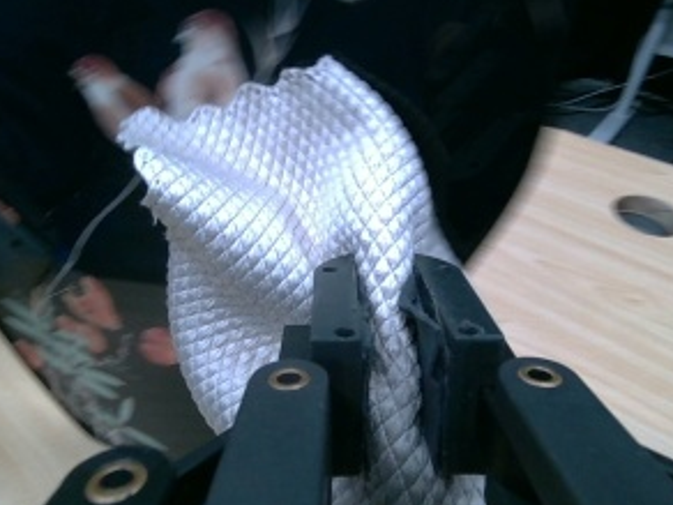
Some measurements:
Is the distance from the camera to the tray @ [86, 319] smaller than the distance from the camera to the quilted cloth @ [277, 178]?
No.

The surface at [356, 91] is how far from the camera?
~10.9 cm.

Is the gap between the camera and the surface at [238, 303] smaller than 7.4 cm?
No.

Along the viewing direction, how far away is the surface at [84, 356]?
~19.6 cm.

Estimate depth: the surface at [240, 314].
~12.2 cm.

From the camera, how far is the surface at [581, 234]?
~34.6 cm.

